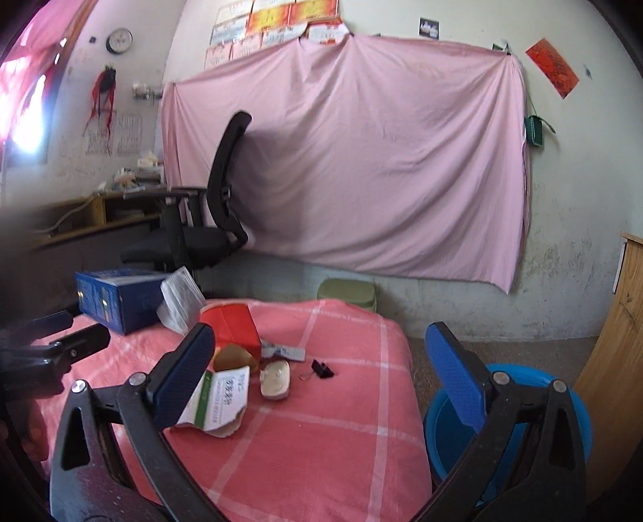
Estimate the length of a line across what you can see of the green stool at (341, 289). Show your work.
Actual span ≈ 24.2 cm
Endpoints: (319, 284), (376, 298)
Span in pixels = √((376 - 319)² + (298 - 284)²) = 59 px
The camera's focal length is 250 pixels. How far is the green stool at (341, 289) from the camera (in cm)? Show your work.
Distance from the camera = focal length · actual span / span in pixels = 250 · 24.2 / 59 = 102.5 cm
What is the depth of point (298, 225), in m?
1.099
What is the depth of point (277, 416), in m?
0.176
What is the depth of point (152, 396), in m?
0.054
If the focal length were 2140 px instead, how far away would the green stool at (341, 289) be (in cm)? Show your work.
Distance from the camera = focal length · actual span / span in pixels = 2140 · 24.2 / 59 = 877.8 cm
